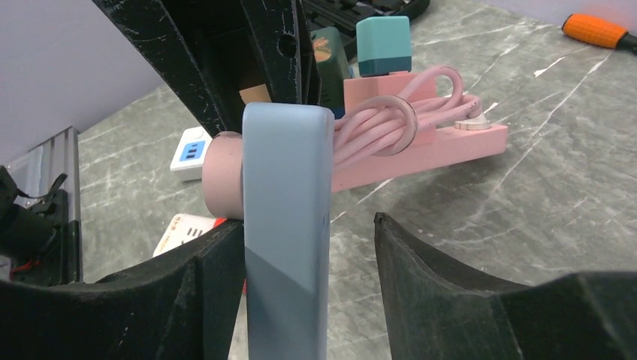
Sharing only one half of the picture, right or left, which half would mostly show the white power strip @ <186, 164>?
left
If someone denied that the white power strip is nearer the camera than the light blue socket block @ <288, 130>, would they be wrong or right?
right
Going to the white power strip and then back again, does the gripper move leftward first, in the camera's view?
yes
